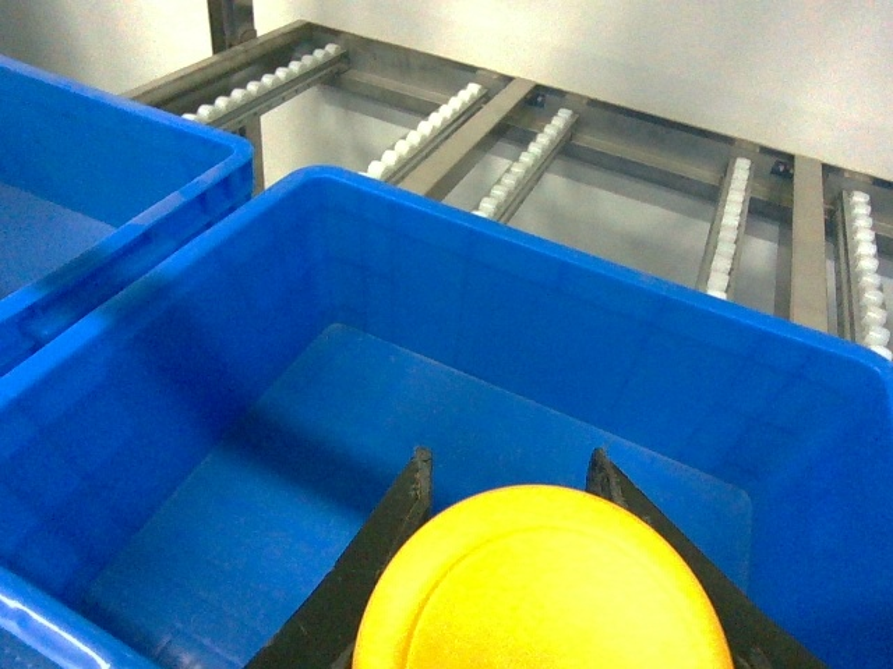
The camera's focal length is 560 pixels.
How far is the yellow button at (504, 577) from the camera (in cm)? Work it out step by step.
Actual size ~ 3.7 cm
Endpoints: (380, 577), (698, 577)
Apparent size = 698 - 380 = 318 px
Depth = focal length * actual size / apparent size = 560 * 3.7 / 318 = 6.5 cm
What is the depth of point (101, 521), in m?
0.343
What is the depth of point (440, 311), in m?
0.453
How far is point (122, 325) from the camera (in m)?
0.306
